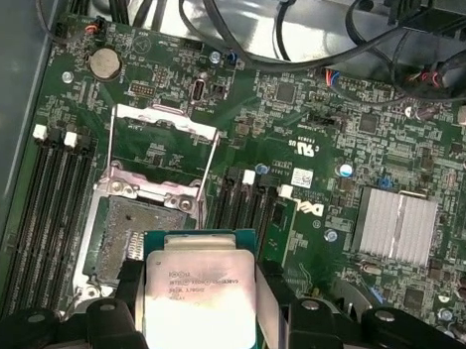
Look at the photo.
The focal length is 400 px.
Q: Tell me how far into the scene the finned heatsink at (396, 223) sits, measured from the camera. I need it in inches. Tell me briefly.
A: Looks like 9.7 inches.
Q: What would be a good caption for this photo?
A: A gripper holds a processor chip above a computer motherboard with an open socket.
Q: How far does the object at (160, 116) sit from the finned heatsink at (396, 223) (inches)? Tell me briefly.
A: About 6.5 inches apart.
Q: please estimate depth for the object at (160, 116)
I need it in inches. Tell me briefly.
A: Approximately 10.4 inches.
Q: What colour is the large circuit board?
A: The large circuit board is green.
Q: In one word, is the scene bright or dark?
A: Bright
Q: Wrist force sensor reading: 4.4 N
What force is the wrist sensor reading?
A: The wrist force sensor is reading 4.4 N.
